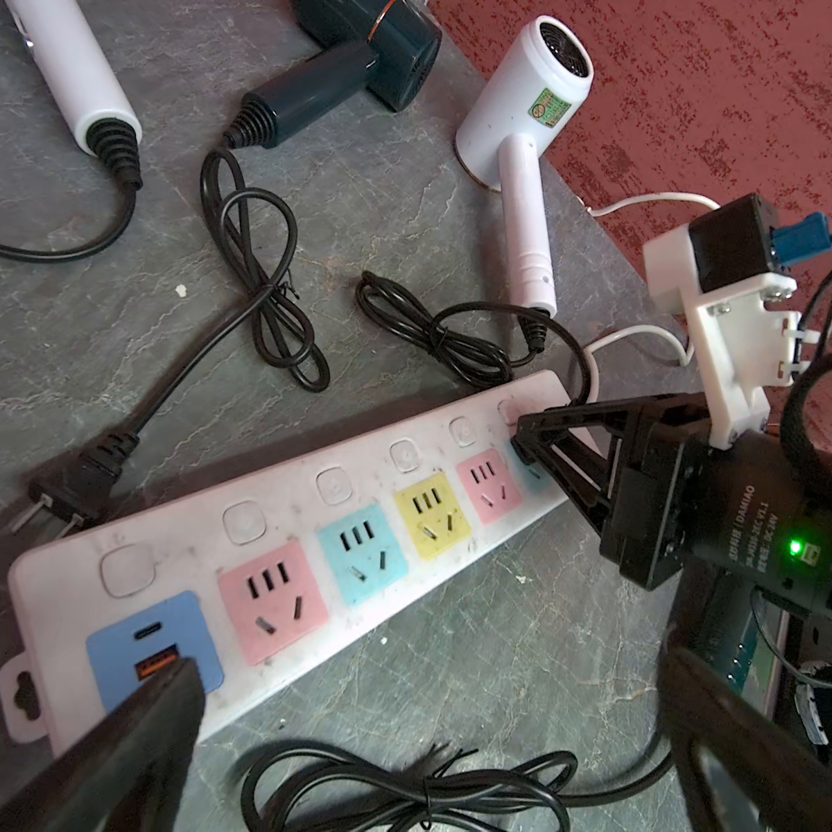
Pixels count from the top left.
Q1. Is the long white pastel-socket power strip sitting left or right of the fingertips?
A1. Left

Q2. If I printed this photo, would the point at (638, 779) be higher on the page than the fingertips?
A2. No

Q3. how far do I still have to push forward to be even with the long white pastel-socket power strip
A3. 0.076 meters

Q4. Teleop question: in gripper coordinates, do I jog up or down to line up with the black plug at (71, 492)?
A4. Down

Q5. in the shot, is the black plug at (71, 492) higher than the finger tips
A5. Yes

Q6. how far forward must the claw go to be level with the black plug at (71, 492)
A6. 0.088 meters

